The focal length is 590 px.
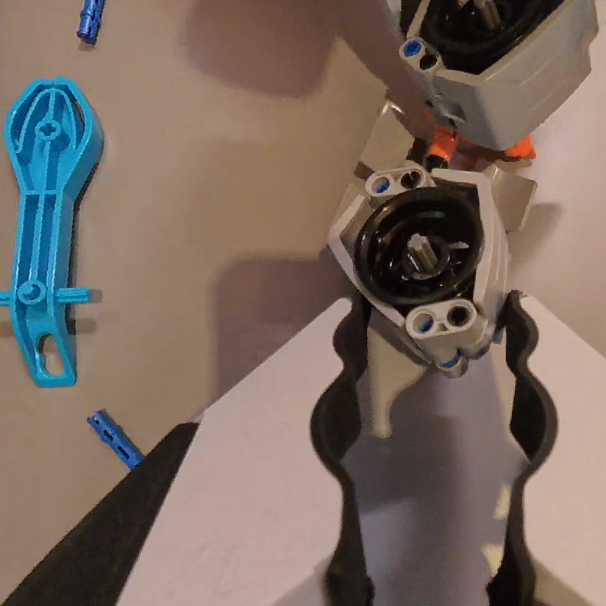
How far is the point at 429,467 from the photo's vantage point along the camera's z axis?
0.597 ft

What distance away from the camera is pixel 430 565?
6.86 inches

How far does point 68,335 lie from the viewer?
7.85 inches

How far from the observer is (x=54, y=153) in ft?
0.704

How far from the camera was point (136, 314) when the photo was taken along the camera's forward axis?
0.674 feet

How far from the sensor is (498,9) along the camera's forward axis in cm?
15.3

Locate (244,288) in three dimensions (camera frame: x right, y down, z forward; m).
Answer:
(-0.016, -0.004, 0.204)

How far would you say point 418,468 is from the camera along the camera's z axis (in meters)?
0.182

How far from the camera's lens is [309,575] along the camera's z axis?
68 mm

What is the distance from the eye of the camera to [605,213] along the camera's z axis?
0.643 ft
